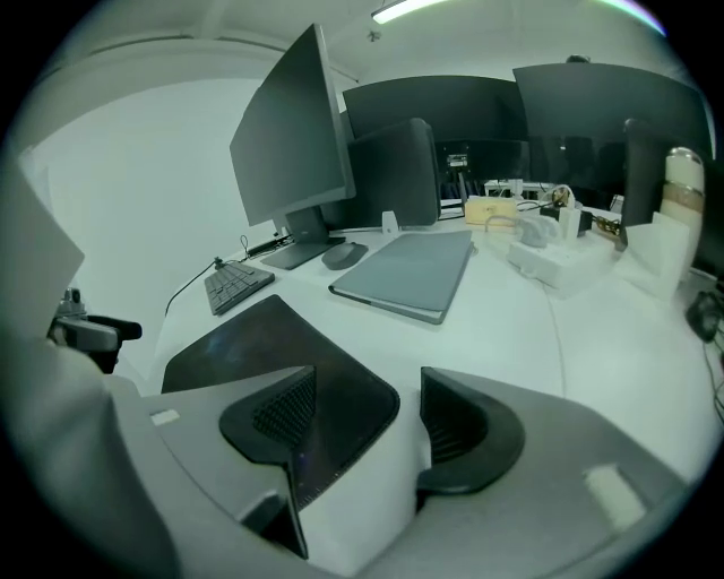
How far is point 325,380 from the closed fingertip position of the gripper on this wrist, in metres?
0.030

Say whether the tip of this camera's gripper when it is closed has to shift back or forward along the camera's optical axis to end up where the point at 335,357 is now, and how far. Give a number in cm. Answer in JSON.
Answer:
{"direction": "forward", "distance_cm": 2.7}

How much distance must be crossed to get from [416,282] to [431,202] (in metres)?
0.245

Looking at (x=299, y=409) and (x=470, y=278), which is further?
(x=470, y=278)

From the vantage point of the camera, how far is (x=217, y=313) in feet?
0.775

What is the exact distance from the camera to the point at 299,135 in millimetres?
214

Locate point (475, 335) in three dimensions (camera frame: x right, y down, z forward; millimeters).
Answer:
(93, 41, 123)

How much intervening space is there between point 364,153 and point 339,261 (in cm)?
29.1

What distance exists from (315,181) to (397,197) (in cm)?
20.8

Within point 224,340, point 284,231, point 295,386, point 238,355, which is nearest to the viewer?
point 295,386

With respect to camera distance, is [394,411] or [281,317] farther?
[281,317]

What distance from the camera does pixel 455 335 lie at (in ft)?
0.424

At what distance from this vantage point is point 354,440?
77 millimetres

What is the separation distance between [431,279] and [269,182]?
1.326 ft

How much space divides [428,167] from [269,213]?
1.299 feet

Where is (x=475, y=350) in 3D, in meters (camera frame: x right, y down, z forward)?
(0.086, 0.049, 0.112)

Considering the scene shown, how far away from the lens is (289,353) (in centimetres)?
14.6

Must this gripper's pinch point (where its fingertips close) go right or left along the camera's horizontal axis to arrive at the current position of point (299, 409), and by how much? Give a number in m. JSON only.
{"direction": "left", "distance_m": 0.025}

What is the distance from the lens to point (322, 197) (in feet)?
0.826

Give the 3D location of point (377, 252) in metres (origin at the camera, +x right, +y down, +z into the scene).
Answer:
(0.023, -0.057, 0.291)

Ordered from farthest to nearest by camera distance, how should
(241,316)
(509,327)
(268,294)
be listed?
1. (268,294)
2. (241,316)
3. (509,327)

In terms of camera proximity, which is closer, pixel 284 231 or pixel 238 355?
pixel 238 355

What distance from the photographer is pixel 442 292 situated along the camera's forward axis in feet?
0.526

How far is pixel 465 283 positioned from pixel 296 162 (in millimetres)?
325

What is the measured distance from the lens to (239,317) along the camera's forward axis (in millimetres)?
222

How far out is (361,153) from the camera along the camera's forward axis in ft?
1.164

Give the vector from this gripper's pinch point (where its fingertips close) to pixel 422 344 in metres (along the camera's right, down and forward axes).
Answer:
(0.055, -0.005, 0.024)
